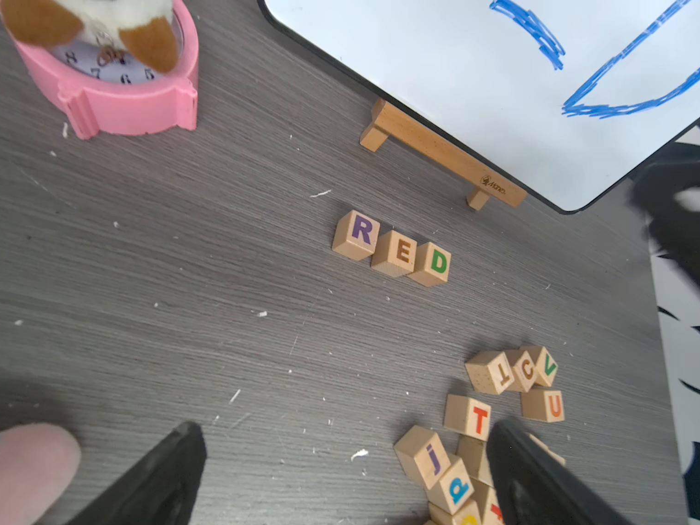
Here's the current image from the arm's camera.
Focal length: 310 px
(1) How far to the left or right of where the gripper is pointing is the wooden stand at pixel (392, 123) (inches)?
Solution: Right by 1.9 inches.
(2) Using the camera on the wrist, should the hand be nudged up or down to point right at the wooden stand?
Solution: Up.
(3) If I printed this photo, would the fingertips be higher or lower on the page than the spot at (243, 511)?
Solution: Higher.
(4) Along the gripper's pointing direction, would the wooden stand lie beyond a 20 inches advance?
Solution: No.
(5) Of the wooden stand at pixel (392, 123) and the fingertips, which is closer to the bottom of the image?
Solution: The fingertips.
